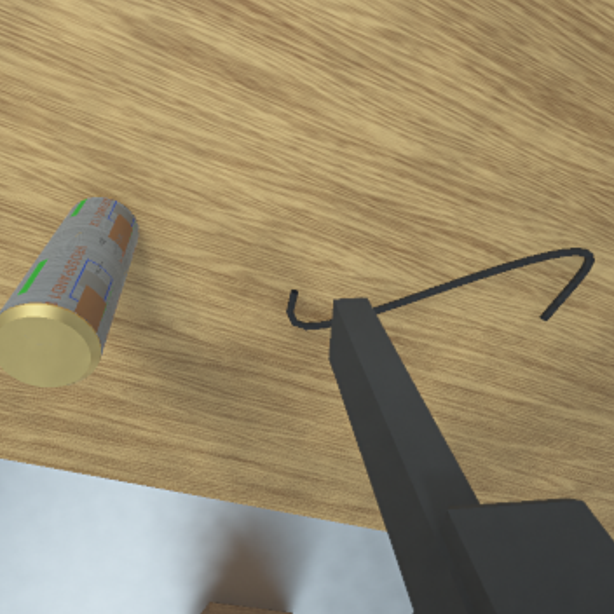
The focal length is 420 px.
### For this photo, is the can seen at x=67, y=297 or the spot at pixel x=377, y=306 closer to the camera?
The can seen at x=67, y=297

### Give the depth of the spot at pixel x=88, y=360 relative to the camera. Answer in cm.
19.7 centimetres

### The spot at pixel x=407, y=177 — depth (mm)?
319 millimetres

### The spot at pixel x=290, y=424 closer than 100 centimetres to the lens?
Yes

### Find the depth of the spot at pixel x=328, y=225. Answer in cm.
33.1 centimetres

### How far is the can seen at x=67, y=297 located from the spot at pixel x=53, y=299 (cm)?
0.7 centimetres

